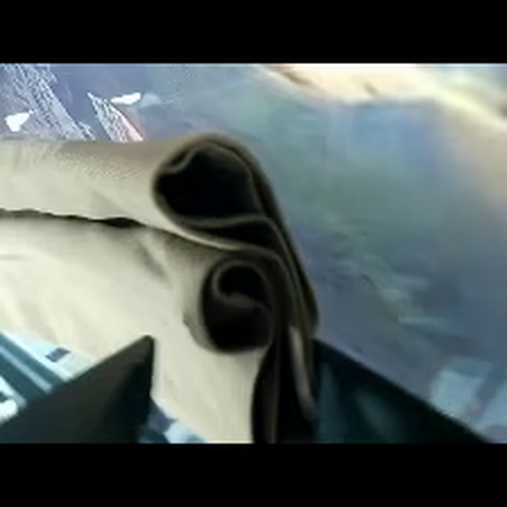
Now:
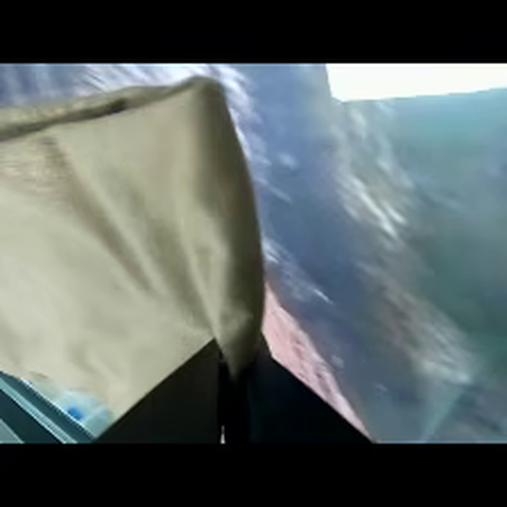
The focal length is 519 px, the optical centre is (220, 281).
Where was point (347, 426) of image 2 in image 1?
on the gripper
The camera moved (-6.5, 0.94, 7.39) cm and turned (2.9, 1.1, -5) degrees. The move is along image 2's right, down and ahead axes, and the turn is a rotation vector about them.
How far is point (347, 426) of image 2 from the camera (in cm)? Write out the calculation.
In image 1: it moves with the camera, so can't triangulate
Depth by eye: about 12.9 cm
